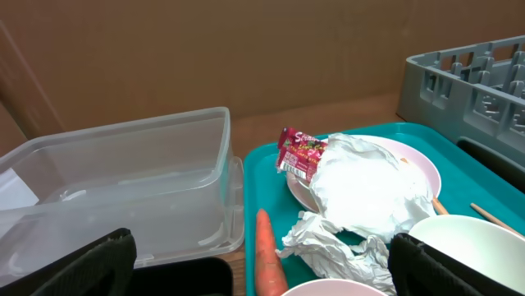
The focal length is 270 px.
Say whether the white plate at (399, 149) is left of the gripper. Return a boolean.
False
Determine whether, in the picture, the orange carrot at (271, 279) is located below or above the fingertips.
Below
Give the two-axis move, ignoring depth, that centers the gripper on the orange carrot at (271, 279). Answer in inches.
Right by 0.3 inches, then down by 5.1 inches
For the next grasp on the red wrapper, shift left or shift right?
Right
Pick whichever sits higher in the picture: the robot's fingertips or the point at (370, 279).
The robot's fingertips
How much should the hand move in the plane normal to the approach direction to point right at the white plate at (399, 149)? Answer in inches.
Right by 7.7 inches, then down by 3.7 inches
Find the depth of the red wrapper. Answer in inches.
Roughly 13.0 inches
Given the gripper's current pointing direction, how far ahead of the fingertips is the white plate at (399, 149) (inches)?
Roughly 10.6 inches
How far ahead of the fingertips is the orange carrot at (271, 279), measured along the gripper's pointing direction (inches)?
Roughly 3.4 inches
